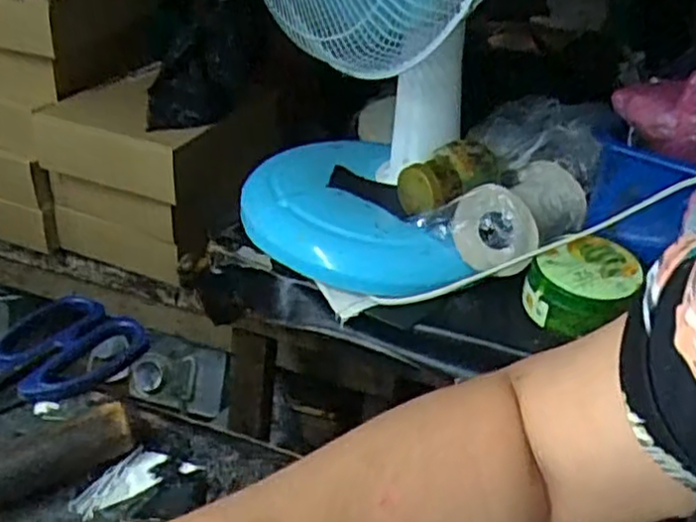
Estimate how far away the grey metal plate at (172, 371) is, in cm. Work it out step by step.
Opposite edges: (130, 366), (222, 395)
Real size ≈ 14.1 cm
Size in the image = sqrt((222 - 130)^2 + (395 - 366)^2) = 96 px
Focal length ≈ 710 px
Distance from the camera = focal length * real size / size in the image = 710 * 14.1 / 96 = 104.3 cm
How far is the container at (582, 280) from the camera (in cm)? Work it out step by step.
Opposite edges: (522, 285), (641, 285)
Real size ≈ 10.9 cm
Size in the image = 641 - 522 = 119 px
Distance from the camera = focal length * real size / size in the image = 710 * 10.9 / 119 = 65.0 cm
